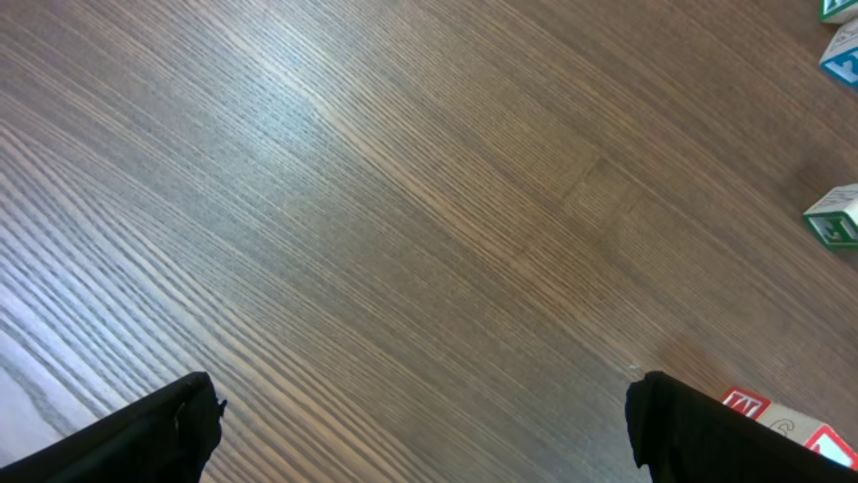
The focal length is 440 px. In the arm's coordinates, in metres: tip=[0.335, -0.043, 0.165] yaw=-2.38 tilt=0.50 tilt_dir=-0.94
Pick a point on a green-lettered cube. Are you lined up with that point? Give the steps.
Green-lettered cube: at (833, 215)
Spot straight below the gripper: (409, 307)
Gap right in the picture ≈ 0.265 m
Gap up in the picture ≈ 0.061 m
Picture right, in the arm's axes = (cos(yaw), sin(yaw)) = (cos(-2.38), sin(-2.38)) = (-0.724, -0.690)
Picture up, in the arm's axes = (-sin(yaw), cos(yaw)) = (0.690, -0.724)
Move = gap right * picture right + gap up * picture up = 0.265 * (-0.724, -0.690) + 0.061 * (0.690, -0.724) = (-0.150, -0.227) m
Target = tip + move = (0.335, -0.043) + (-0.150, -0.227) = (0.185, -0.270) m
Length of the move = sqrt((-0.150)^2 + (-0.227)^2) = 0.272 m
Lined up (within 0.02 m)? 0.272 >= 0.02, so no
